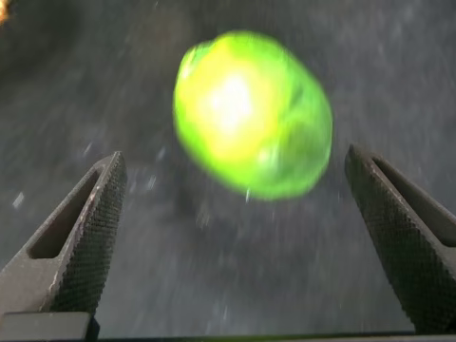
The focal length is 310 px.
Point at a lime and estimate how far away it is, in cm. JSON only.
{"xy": [252, 113], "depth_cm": 11.8}
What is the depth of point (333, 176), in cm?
19.3
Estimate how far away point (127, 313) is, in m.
0.181
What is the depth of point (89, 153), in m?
0.167
